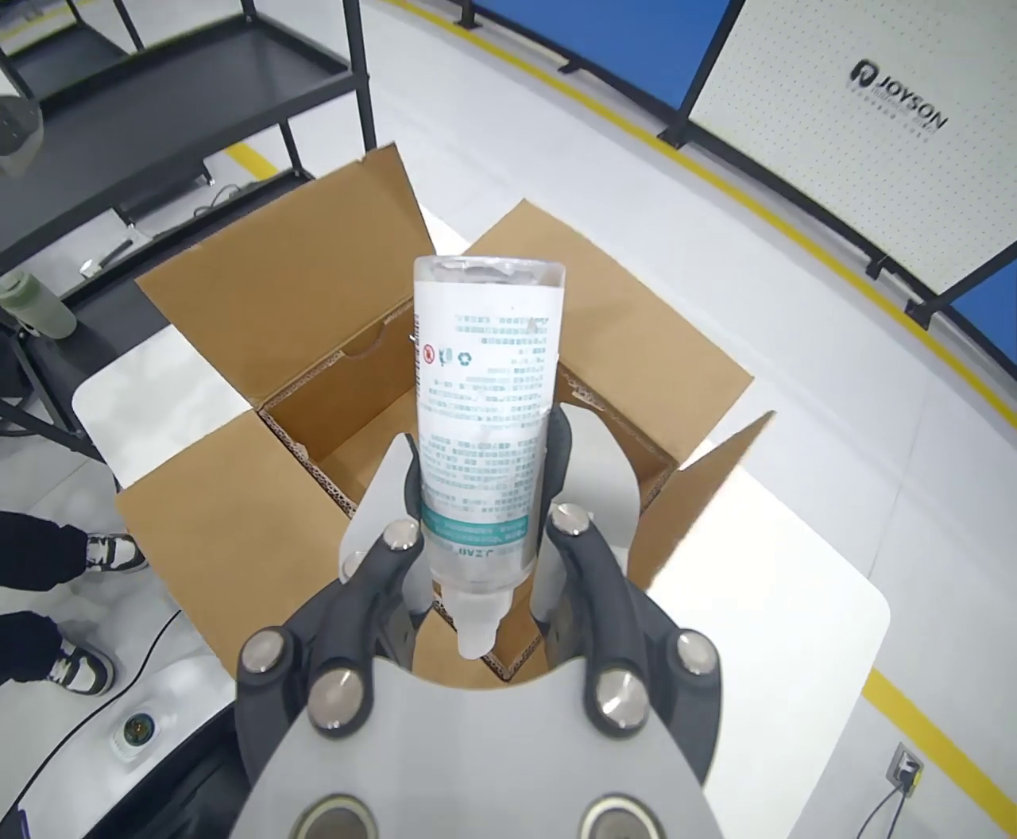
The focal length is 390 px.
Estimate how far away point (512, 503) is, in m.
0.11
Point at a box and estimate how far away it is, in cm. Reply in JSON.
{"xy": [298, 301], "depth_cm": 30.8}
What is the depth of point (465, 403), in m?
0.10
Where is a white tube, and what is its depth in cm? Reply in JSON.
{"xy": [489, 318], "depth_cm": 9.3}
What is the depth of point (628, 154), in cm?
191.3
